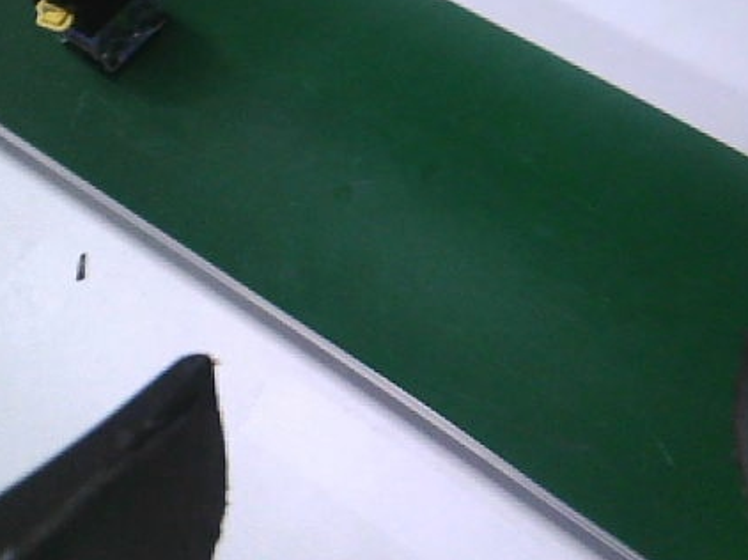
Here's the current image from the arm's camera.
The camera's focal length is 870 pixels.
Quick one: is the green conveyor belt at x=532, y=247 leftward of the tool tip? No
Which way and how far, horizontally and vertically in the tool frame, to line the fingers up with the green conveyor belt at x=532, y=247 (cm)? right: 2.1 and down: 6.7
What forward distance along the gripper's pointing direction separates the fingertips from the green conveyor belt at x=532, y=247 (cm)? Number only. 19.2
